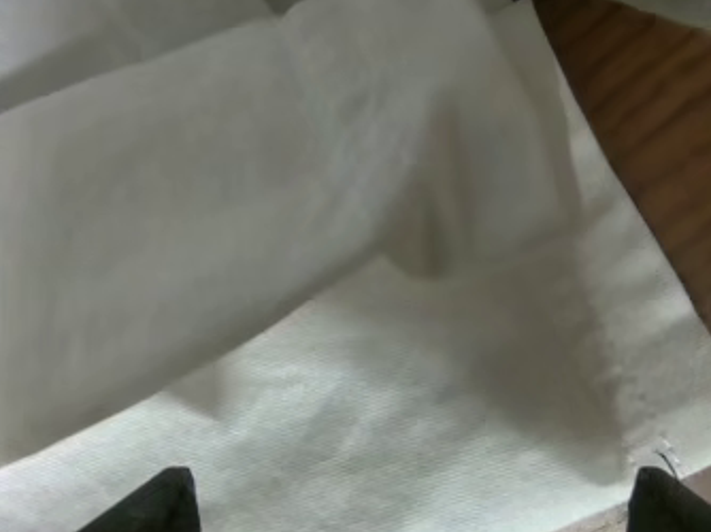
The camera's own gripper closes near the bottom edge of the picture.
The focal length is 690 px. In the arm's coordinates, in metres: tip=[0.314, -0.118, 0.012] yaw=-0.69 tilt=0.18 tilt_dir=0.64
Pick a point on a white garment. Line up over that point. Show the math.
White garment: pixel (320, 164)
Going straight down, the gripper lands at: (404, 439)
Error right in the image: about -0.013 m
Error up in the image: about 0.047 m
Image right, in the arm's axes = (cos(yaw), sin(yaw)) = (cos(-0.69), sin(-0.69)) = (0.771, -0.637)
Image up, in the arm's axes = (-sin(yaw), cos(yaw)) = (0.637, 0.771)
Move = error right * image right + error up * image up = -0.013 * (0.771, -0.637) + 0.047 * (0.637, 0.771) = (0.020, 0.045) m
Goal = tip + move = (0.314, -0.118) + (0.020, 0.045) = (0.334, -0.073) m
Length of the move = sqrt(0.020^2 + 0.045^2) = 0.049 m
Lined up already (within 0.02 m)? 0.049 >= 0.02, so no
